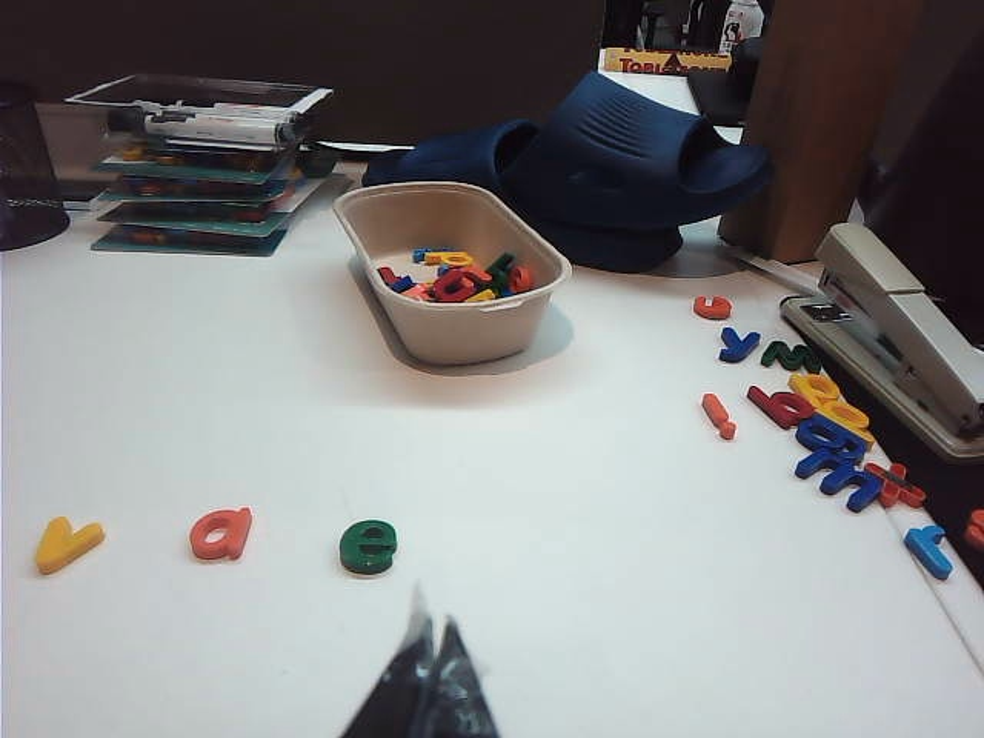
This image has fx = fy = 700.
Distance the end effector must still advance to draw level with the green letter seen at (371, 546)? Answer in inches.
around 5.4in
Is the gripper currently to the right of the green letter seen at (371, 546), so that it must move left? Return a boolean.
true
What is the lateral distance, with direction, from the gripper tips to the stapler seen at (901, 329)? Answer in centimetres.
21.5cm right
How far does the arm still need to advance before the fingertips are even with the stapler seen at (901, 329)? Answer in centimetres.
around 27.0cm
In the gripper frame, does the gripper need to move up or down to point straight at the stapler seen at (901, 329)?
down
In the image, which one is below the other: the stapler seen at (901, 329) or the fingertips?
the fingertips
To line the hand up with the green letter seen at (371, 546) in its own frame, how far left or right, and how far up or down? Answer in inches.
1.8in left; 4.9in down
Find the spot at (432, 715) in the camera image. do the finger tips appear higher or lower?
higher
